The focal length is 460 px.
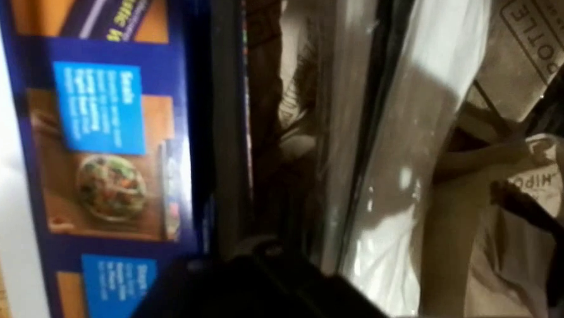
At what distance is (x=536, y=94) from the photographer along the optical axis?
17.6cm

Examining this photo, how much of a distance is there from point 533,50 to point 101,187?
6.37 inches

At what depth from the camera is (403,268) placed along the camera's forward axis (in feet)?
0.529

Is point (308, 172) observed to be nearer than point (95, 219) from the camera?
No

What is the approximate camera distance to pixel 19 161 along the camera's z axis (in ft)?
0.517

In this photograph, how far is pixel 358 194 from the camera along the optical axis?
0.153m

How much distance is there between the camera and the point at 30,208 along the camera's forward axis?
16.3cm

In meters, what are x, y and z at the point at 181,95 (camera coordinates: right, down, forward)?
(-0.029, -0.019, 0.141)

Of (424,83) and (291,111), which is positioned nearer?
(424,83)

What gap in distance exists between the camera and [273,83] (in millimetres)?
172

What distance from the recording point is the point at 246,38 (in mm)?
155

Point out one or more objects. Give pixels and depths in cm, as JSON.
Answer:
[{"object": "blue plastic-wrap box", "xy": [100, 188], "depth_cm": 15.4}]

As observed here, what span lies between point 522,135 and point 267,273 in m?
0.136

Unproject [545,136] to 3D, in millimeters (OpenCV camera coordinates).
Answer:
(109, -9, 184)

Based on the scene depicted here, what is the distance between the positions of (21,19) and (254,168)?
0.092m

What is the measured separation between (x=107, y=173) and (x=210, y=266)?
0.190 ft

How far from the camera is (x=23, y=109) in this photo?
0.150 metres

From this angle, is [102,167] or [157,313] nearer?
[157,313]
